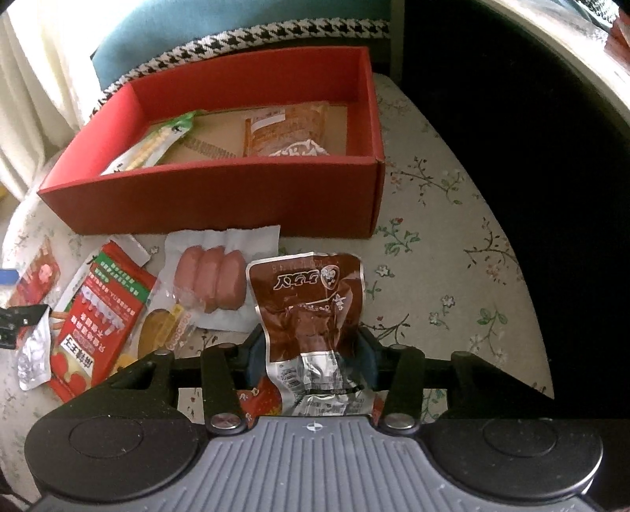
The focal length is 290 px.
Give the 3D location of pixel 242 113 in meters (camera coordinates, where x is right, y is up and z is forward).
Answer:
(-0.075, 0.162, 0.278)

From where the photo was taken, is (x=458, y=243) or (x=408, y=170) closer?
(x=458, y=243)

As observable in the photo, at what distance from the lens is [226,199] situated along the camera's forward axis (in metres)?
0.167

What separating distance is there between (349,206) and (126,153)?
238 mm

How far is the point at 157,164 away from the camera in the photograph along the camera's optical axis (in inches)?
9.81

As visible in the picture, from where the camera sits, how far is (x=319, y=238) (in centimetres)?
19.5

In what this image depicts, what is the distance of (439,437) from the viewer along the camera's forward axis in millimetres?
48

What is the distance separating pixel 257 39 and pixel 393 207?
22.6 cm

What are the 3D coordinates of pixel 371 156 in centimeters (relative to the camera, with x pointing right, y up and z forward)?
(2.9, 5.4, 13.6)

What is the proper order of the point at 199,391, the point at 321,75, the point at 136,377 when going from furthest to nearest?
1. the point at 321,75
2. the point at 199,391
3. the point at 136,377

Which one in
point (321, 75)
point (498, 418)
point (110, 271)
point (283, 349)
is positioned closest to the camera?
point (498, 418)

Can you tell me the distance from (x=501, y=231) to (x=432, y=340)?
100mm

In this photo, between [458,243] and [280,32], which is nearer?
[458,243]

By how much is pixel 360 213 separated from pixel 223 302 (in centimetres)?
9.7

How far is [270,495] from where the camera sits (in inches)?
1.45

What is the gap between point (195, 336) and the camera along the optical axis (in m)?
0.172

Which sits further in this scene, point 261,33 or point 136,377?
point 261,33

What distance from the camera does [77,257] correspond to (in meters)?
0.210

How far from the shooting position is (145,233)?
20.8 cm

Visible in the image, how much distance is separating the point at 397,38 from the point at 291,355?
34.7 centimetres

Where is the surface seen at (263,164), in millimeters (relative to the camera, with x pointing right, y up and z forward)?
(-25, 51, 141)

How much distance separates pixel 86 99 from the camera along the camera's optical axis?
21.4cm

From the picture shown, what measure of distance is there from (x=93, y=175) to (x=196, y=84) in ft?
0.480
